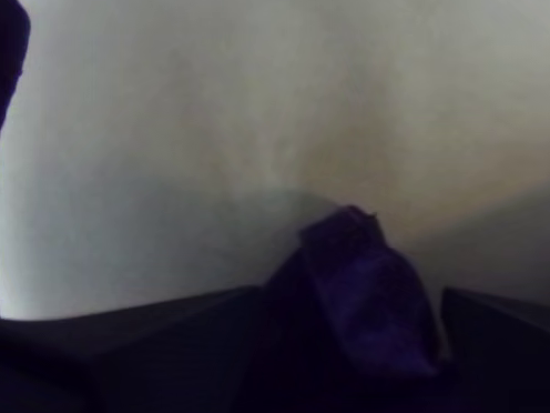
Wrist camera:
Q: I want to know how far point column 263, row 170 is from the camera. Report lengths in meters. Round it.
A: approximately 0.14 meters
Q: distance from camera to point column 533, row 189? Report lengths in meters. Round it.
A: approximately 0.13 meters
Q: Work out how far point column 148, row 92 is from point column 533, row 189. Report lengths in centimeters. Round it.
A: approximately 17 centimeters
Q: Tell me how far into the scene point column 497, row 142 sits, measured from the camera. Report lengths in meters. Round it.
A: approximately 0.14 meters
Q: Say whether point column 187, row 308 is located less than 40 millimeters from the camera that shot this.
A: no
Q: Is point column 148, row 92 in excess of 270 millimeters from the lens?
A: no
